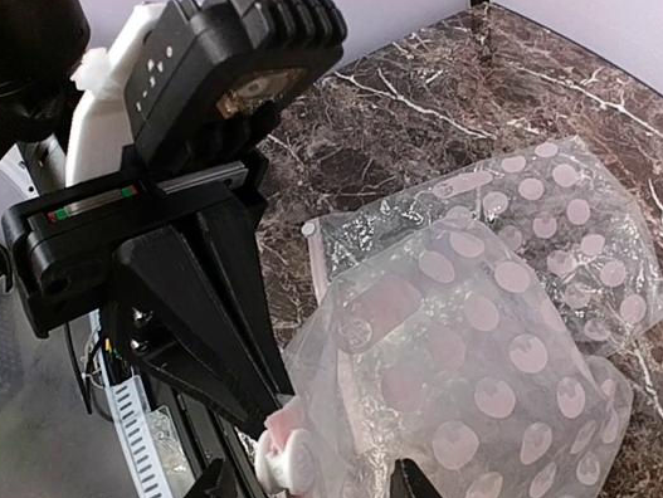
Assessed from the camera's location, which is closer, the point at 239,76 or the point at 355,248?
the point at 239,76

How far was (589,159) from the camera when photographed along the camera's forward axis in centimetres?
39.9

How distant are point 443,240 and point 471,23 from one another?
568mm

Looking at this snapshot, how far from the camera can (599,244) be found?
0.37 meters

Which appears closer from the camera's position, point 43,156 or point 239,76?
point 239,76

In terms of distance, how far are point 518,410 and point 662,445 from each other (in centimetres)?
20.5

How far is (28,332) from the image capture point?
0.51 m

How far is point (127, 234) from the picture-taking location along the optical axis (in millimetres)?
114

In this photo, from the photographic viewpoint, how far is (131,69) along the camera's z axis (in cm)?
8.9

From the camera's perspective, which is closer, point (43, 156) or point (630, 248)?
point (43, 156)

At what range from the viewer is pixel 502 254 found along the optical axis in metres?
0.28

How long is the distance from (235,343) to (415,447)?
0.13 metres

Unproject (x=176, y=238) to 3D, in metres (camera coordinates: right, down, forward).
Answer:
(-0.045, -0.003, 0.121)

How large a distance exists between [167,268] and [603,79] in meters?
0.65

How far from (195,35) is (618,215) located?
436mm

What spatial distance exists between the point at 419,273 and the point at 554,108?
40.1 centimetres

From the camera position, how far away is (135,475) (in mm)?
365

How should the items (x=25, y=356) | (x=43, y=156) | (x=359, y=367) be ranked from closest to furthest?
(x=43, y=156) < (x=359, y=367) < (x=25, y=356)

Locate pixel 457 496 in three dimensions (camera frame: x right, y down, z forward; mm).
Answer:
(67, 128, 194)

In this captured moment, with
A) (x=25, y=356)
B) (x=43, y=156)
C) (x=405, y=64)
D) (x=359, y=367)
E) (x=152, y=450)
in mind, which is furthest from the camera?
(x=405, y=64)

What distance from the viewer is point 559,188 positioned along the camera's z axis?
0.40 metres

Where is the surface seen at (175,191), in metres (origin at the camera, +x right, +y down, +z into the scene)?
(-0.050, -0.018, 0.130)

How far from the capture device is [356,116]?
1.905 feet
